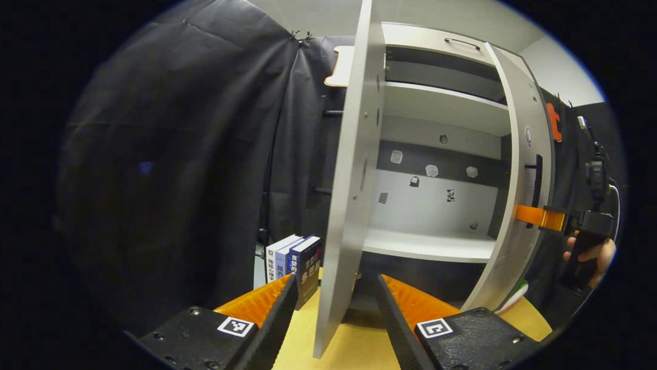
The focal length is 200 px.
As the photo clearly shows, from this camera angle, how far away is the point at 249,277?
716 millimetres

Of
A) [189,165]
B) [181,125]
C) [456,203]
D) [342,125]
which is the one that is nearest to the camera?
[342,125]

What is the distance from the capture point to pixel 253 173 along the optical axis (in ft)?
2.36

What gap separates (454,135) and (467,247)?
0.45m

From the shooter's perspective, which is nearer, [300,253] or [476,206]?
[300,253]

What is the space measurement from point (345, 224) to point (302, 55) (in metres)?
1.05

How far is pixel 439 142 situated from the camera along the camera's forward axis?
599 mm

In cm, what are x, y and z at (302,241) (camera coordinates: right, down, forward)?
(-8.3, 19.9, 57.8)

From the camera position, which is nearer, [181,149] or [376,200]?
[181,149]

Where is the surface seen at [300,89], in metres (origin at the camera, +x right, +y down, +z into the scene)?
(-0.133, -0.507, 0.789)

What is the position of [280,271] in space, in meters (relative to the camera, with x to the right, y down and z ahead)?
(-0.136, 0.268, 0.468)

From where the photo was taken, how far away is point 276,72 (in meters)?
0.71

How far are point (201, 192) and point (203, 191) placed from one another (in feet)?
0.04

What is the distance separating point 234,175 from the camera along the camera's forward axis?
66.8cm

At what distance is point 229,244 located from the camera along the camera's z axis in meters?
0.69

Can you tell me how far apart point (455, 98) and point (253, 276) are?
1048mm

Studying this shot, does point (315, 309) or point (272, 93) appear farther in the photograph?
point (272, 93)

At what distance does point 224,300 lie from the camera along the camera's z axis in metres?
0.65

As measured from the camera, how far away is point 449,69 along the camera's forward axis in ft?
1.39

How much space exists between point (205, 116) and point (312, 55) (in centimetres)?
67.7

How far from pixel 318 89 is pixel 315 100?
0.07 meters

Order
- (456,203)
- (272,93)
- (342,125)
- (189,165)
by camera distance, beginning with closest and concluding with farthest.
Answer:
(342,125) → (189,165) → (456,203) → (272,93)

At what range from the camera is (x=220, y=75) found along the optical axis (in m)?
0.47
